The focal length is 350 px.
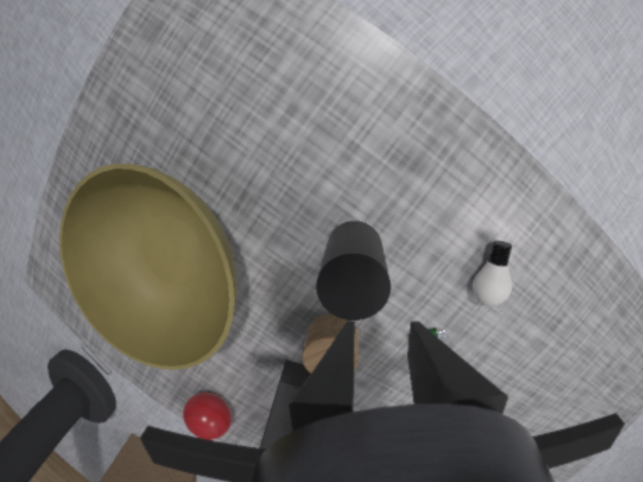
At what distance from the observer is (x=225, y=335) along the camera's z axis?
196mm

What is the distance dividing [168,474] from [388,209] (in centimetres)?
35.8

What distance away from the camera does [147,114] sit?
21.5cm

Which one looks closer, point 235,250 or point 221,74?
point 221,74

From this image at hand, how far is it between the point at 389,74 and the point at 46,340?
0.434m

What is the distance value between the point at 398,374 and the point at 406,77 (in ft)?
0.711

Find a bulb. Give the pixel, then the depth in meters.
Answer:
(494,276), 0.201 meters

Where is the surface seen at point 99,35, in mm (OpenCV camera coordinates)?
(-181, -153, 200)

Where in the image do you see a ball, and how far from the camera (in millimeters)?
(207,415), 247 millimeters

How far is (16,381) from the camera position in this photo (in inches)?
13.64

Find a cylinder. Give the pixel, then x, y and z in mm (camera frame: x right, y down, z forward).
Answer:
(353, 272), at (15, 15, 165)

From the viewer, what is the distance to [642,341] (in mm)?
231

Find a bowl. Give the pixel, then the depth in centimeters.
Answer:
(148,265), 24.6 centimeters

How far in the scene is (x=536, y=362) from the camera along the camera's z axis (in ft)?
0.802

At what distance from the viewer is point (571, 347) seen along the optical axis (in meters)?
0.238

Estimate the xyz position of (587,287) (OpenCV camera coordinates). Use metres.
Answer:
(0.212, 0.044, 0.220)

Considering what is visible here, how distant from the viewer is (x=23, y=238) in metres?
0.264

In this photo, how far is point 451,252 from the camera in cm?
22.2

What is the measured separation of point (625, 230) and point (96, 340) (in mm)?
483
